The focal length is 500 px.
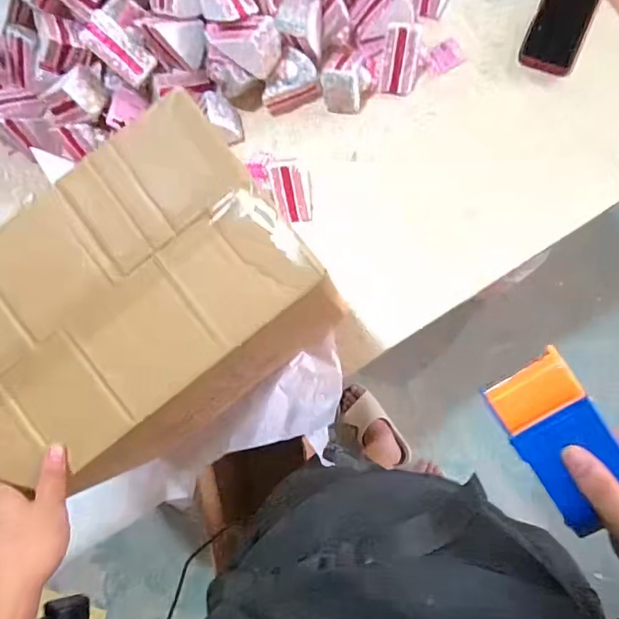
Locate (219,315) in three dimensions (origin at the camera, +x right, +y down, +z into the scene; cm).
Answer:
(-8.1, 0.8, 46.7)

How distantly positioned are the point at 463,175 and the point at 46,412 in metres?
0.694

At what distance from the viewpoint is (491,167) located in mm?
818

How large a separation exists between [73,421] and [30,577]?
0.447 ft

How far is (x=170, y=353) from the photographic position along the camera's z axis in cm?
47.2

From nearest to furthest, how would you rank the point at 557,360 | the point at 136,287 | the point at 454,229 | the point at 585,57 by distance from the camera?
the point at 557,360
the point at 136,287
the point at 585,57
the point at 454,229

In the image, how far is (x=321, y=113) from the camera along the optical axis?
82.5 centimetres

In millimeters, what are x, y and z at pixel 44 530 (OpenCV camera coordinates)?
(-209, 177, 401)

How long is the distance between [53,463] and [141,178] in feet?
0.881

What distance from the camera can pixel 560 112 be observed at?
2.451 ft

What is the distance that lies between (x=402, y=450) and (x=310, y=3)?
105.5 cm

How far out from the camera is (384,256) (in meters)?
0.901

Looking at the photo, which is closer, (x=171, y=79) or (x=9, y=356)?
(x=9, y=356)

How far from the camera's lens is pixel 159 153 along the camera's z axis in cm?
48.7

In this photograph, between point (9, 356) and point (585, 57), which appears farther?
point (585, 57)

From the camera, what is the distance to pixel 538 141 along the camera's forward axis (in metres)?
0.773

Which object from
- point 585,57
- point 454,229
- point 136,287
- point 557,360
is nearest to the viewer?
point 557,360

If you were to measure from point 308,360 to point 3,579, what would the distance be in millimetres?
449

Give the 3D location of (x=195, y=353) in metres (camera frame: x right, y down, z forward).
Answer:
(-0.103, 0.043, 0.468)

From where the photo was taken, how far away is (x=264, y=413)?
2.317 feet

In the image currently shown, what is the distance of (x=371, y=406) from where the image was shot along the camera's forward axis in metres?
1.364

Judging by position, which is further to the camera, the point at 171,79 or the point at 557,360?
the point at 171,79

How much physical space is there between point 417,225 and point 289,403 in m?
0.398
